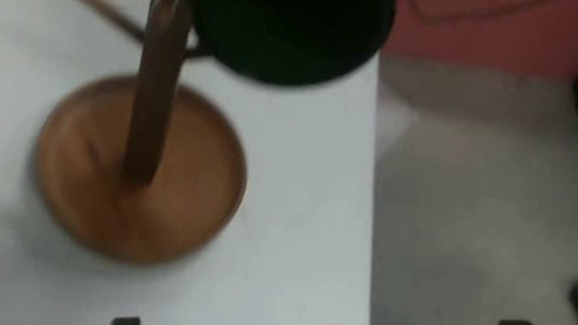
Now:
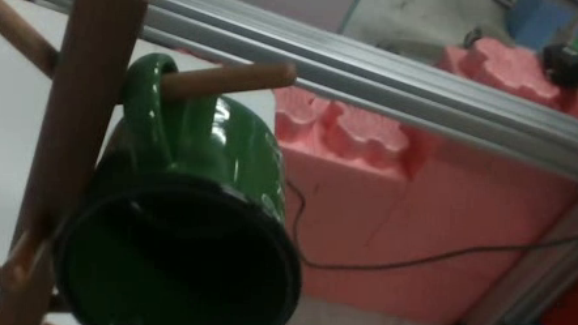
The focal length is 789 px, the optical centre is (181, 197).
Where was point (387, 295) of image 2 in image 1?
[511, 50]
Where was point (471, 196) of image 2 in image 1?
out of view
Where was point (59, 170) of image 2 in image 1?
out of view
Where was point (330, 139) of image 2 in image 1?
out of view
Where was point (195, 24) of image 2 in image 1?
out of view
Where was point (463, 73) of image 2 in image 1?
out of view
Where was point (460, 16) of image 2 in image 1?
out of view
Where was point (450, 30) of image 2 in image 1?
out of view
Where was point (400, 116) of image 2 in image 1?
out of view
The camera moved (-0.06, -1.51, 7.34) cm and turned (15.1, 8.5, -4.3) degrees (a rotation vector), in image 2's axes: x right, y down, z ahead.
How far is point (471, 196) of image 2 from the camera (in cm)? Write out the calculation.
Same point in image 1: out of view, so can't triangulate
Estimated depth: about 126.9 cm
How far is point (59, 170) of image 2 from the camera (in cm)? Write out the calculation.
Same point in image 1: out of view, so can't triangulate
Estimated depth: about 28.8 cm
